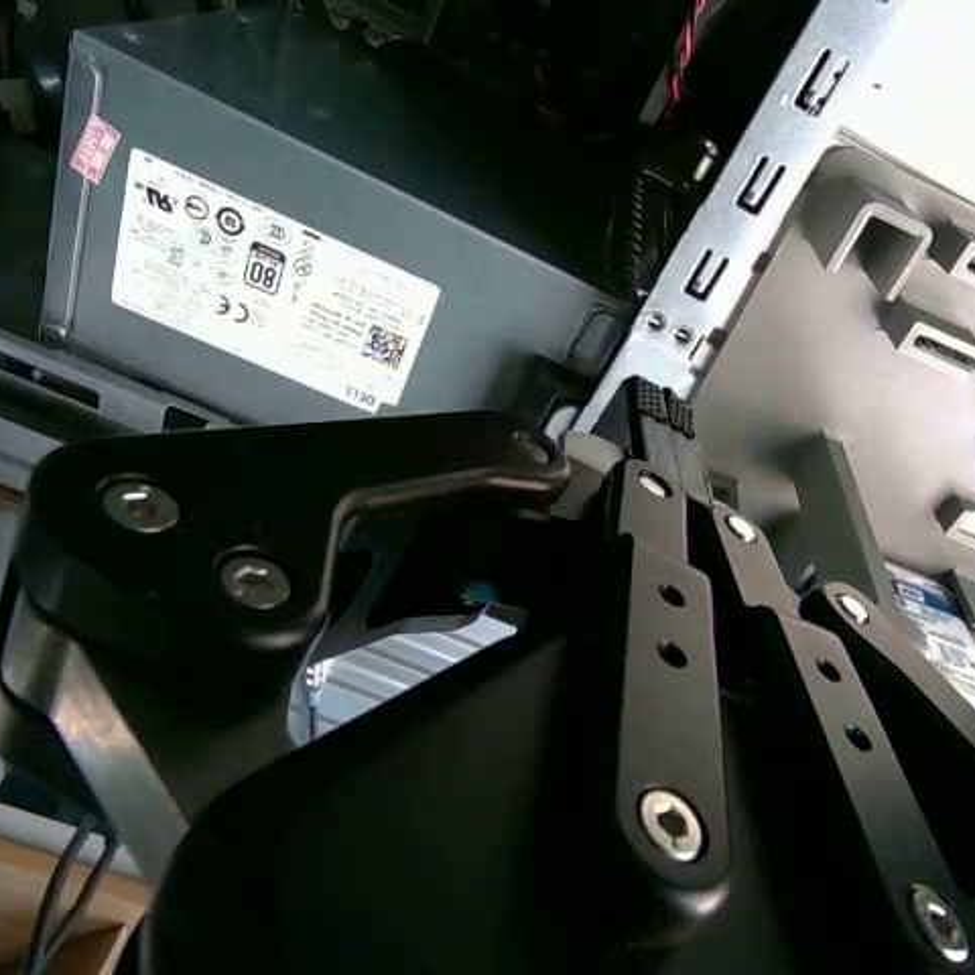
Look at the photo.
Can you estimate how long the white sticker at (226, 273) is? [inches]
It's about 3.0 in long.
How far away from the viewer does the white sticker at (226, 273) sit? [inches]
7.9 in from the camera.
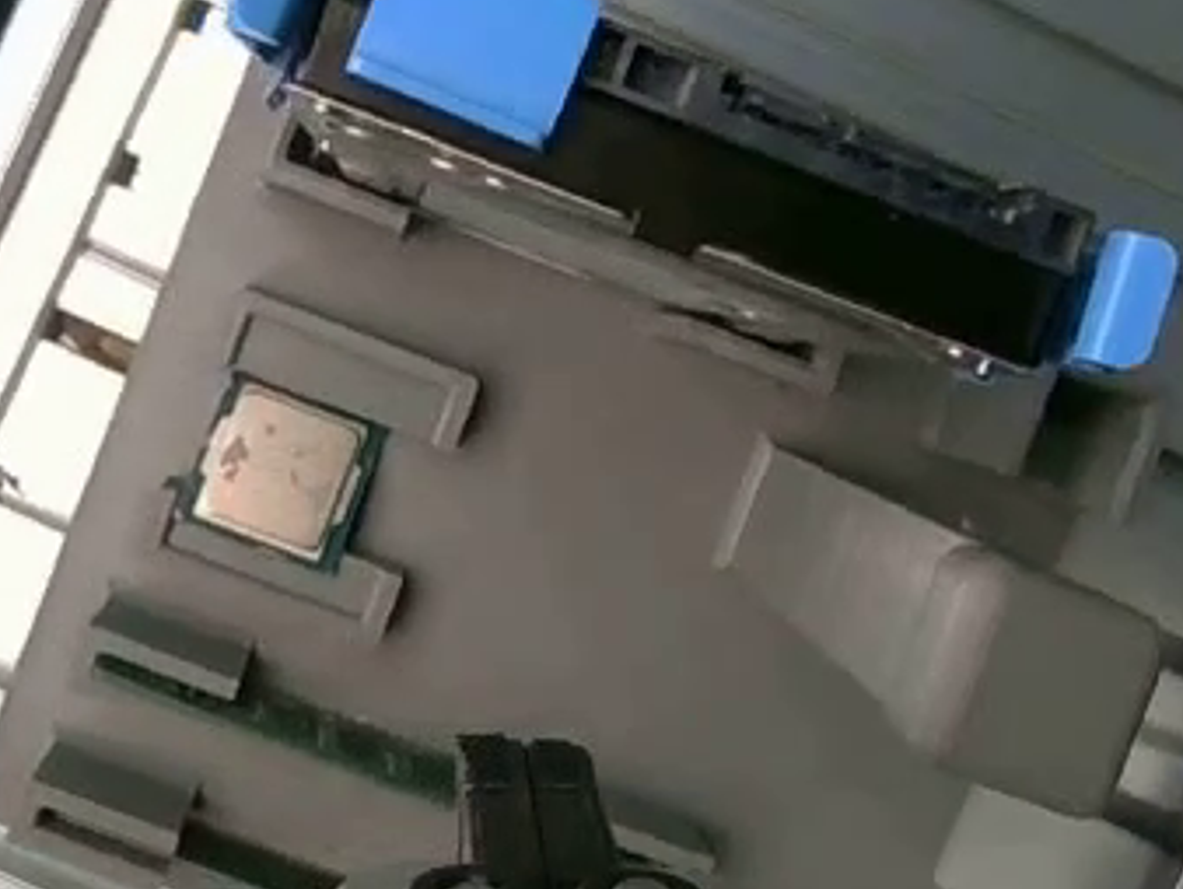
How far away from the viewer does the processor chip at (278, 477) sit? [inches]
12.1 in from the camera.
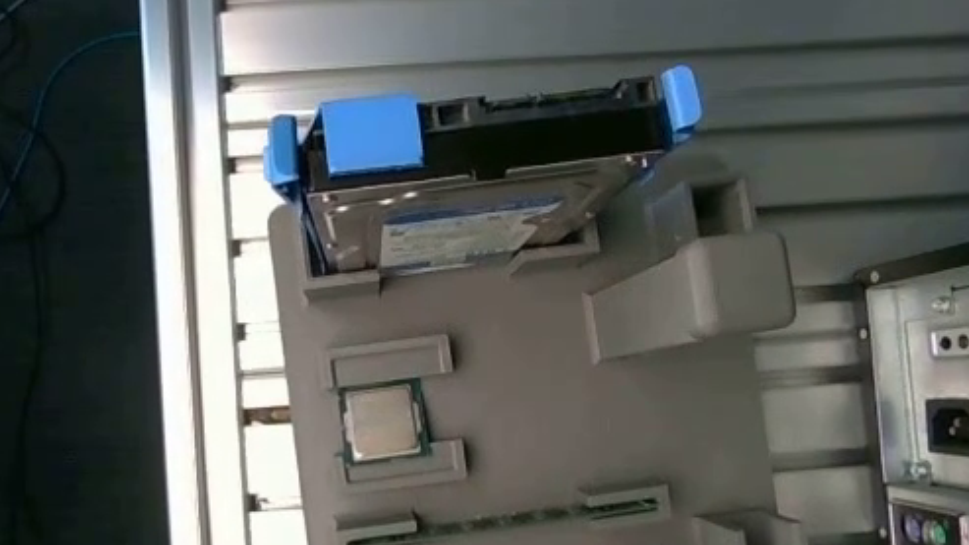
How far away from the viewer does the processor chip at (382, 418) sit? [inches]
13.6 in from the camera.
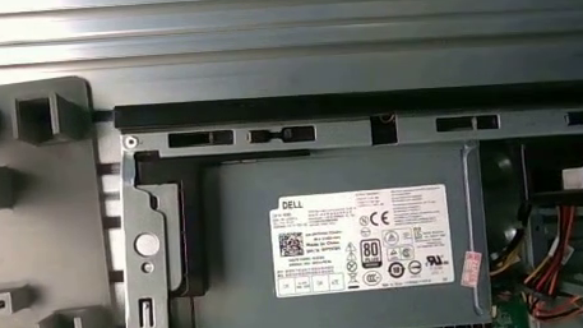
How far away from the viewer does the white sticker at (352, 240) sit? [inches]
8.5 in from the camera.
